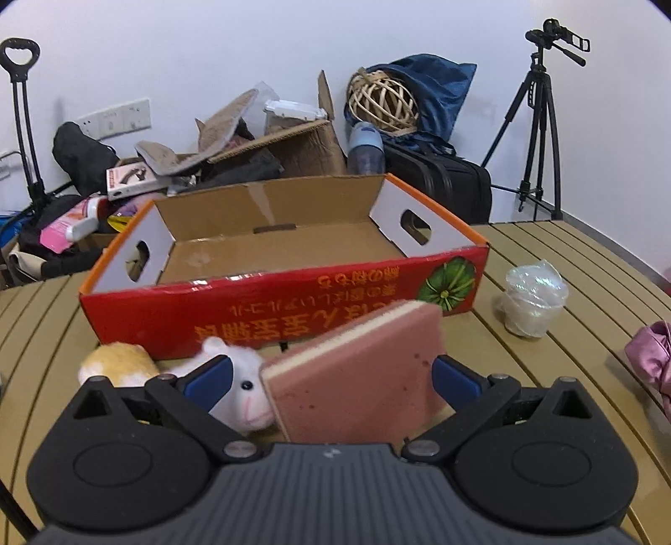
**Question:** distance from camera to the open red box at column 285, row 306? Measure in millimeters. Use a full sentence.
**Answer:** The depth of the open red box at column 285, row 306 is 217 mm.

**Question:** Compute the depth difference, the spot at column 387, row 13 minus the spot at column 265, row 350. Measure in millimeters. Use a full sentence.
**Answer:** Relative to the spot at column 265, row 350, the spot at column 387, row 13 is further back by 469 mm.

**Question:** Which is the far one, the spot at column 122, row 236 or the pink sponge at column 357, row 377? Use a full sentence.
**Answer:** Between the spot at column 122, row 236 and the pink sponge at column 357, row 377, the greater distance from the camera belongs to the spot at column 122, row 236.

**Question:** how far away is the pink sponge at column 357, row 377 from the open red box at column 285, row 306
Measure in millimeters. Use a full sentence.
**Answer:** The 3D distance between the open red box at column 285, row 306 and the pink sponge at column 357, row 377 comes to 92 mm.

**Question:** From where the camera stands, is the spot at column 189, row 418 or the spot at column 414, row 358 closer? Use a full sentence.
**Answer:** Of the spot at column 189, row 418 and the spot at column 414, row 358, the camera is closer to the spot at column 189, row 418.

